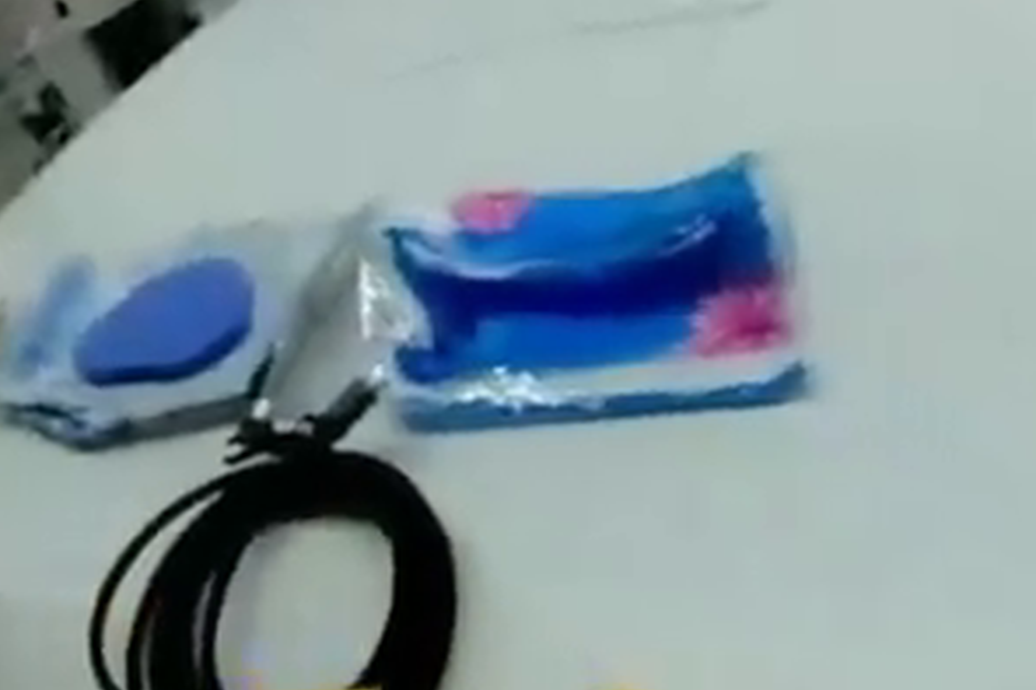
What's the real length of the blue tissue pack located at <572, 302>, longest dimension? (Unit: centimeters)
close to 13.8 centimeters
